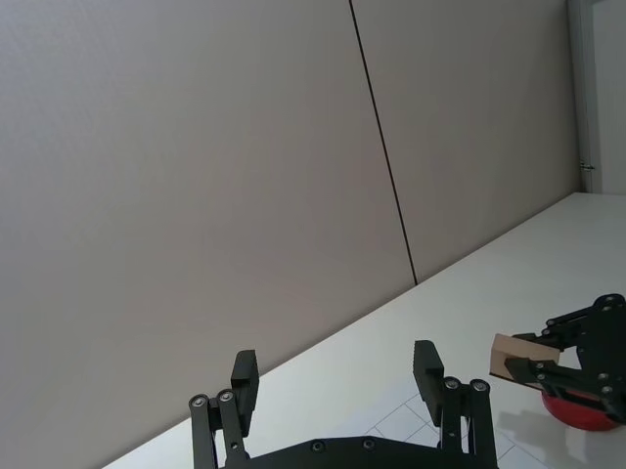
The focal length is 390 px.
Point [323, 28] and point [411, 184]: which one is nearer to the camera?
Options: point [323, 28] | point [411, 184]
point [323, 28]
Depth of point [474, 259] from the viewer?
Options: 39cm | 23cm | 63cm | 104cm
63cm
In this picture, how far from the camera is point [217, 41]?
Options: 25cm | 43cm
43cm
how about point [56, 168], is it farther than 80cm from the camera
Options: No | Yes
No
